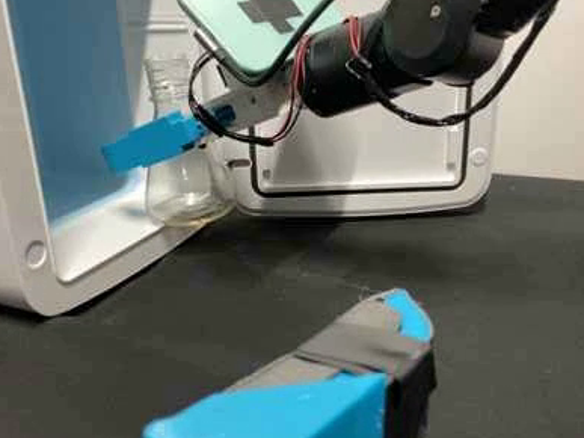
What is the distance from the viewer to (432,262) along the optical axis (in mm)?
514

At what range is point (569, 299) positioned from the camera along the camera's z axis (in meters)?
0.448

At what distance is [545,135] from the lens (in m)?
0.690

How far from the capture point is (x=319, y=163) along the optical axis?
57.0 cm

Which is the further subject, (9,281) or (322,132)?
(322,132)

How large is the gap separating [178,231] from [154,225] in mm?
23

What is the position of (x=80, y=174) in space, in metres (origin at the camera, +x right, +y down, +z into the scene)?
(-0.172, -0.036, 0.558)

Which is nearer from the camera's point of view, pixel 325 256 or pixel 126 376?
pixel 126 376

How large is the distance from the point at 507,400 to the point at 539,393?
0.019 metres

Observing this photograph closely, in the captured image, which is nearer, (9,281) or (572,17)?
(9,281)

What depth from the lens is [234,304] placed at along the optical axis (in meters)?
0.461

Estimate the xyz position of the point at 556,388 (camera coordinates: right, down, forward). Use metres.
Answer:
(0.139, 0.090, 0.352)

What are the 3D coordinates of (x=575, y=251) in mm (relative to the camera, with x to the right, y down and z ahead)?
(223, 26, 528)

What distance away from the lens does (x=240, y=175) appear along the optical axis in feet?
1.872

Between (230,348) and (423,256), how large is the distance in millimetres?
189

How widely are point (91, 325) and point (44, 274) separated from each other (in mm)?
44

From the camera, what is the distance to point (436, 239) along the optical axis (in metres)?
0.552

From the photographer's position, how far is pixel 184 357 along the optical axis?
39.7 centimetres

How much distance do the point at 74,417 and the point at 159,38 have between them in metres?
0.327

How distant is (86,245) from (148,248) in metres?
0.045

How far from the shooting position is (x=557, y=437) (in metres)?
0.316
